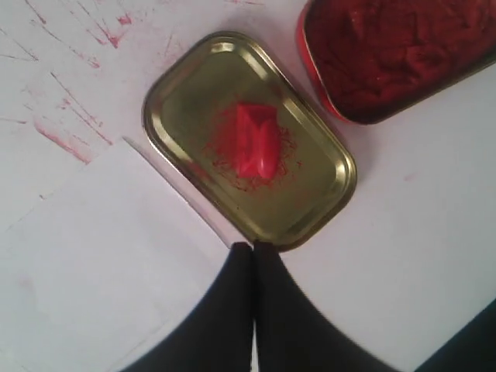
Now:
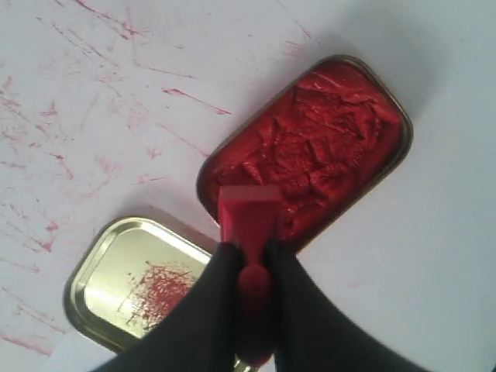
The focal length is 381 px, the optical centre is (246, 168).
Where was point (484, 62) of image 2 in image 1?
out of view
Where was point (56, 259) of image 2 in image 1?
[121, 59]
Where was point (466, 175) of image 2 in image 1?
out of view
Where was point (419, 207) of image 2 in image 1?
[489, 116]
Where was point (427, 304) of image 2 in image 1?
[462, 212]
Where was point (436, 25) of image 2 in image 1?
out of view
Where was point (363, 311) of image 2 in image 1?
[405, 203]
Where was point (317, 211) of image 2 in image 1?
[407, 86]
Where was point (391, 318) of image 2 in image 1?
[428, 217]
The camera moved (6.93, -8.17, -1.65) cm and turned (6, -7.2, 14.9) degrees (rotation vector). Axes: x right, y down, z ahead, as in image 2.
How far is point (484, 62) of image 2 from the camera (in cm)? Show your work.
Match in image 1: out of view, so can't triangulate
Estimated depth: about 26.3 cm
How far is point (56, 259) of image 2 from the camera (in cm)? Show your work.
Match in image 1: (121, 59)
Lens distortion: small
With the camera's turn undone = (121, 59) rotated by (-6, 7.2, -14.9) degrees = (156, 131)
Disparity in y = 131 - 259 = -128 px
Pixels from centre = 131 - 168 = -37 px
Depth = (focal length * move down - pixels from centre * move ahead) / disparity = (381 * (-8.17) - (-37) * (-1.65)) / (-128) = (-3112.77 - 61.05) / (-128) = -3173.82 / (-128) = 24.8 cm
